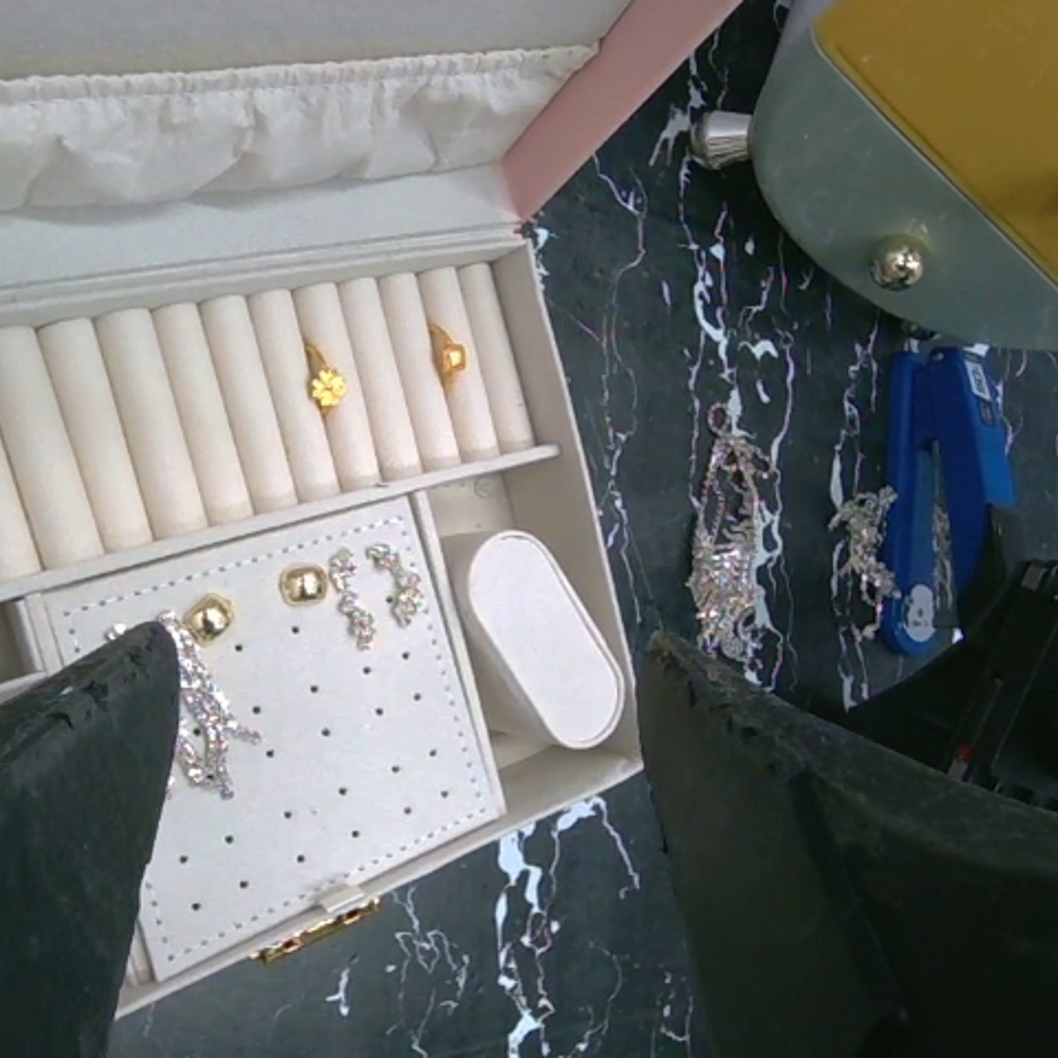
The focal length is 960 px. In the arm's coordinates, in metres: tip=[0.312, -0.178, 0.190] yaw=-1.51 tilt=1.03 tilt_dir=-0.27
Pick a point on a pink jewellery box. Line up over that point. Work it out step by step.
Pink jewellery box: pixel (42, 287)
Going straight down, the gripper lands at: (215, 631)
Error right in the picture ≈ -0.043 m
Error up in the picture ≈ 0.082 m
Picture right, in the arm's axes = (cos(yaw), sin(yaw)) = (cos(-1.51), sin(-1.51)) = (0.061, -0.998)
Picture up, in the arm's axes = (-sin(yaw), cos(yaw)) = (0.998, 0.061)
Move = error right * picture right + error up * picture up = -0.043 * (0.061, -0.998) + 0.082 * (0.998, 0.061) = (0.079, 0.048) m
Goal = tip + move = (0.312, -0.178) + (0.079, 0.048) = (0.391, -0.130) m
Distance to move = sqrt(0.079^2 + 0.048^2) = 0.092 m
Lined up already (within 0.02 m)? 0.092 >= 0.02, so no
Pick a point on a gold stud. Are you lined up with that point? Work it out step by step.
Gold stud: pixel (303, 578)
Going straight down, the gripper lands at: (215, 631)
Error right in the picture ≈ 0.024 m
Error up in the picture ≈ 0.014 m
Picture right, in the arm's axes = (cos(yaw), sin(yaw)) = (cos(-1.51), sin(-1.51)) = (0.061, -0.998)
Picture up, in the arm's axes = (-sin(yaw), cos(yaw)) = (0.998, 0.061)
Move = error right * picture right + error up * picture up = 0.024 * (0.061, -0.998) + 0.014 * (0.998, 0.061) = (0.015, -0.023) m
Goal = tip + move = (0.312, -0.178) + (0.015, -0.023) = (0.327, -0.201) m
Distance to move = sqrt(0.015^2 + (-0.023)^2) = 0.027 m
Lined up (within 0.02 m)? 0.027 >= 0.02, so no
